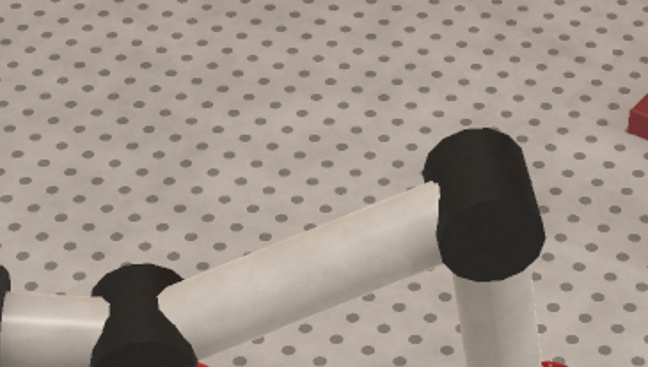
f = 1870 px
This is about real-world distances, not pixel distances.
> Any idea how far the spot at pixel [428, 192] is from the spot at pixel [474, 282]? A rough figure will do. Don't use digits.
Six centimetres
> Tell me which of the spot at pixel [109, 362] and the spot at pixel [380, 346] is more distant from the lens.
The spot at pixel [380, 346]
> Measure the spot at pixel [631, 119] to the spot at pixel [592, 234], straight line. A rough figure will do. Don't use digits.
Fourteen centimetres
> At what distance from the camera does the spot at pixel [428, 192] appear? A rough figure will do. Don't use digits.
Ninety-four centimetres
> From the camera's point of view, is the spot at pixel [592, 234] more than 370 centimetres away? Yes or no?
No
